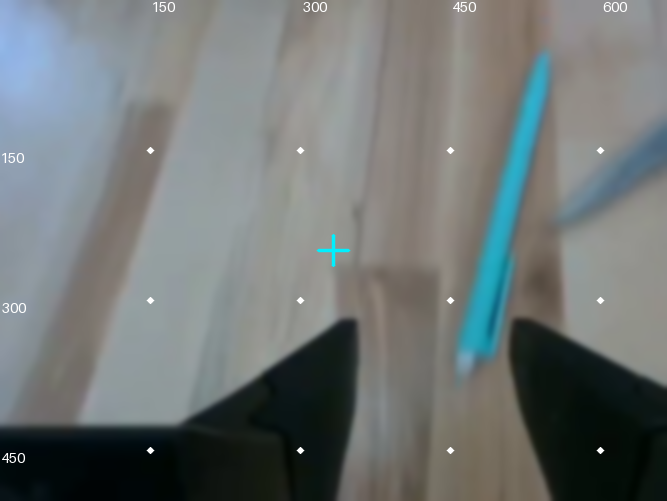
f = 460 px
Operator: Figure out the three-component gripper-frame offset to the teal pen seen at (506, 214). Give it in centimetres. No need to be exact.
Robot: Travel 3 cm right, 1 cm up and 7 cm forward.
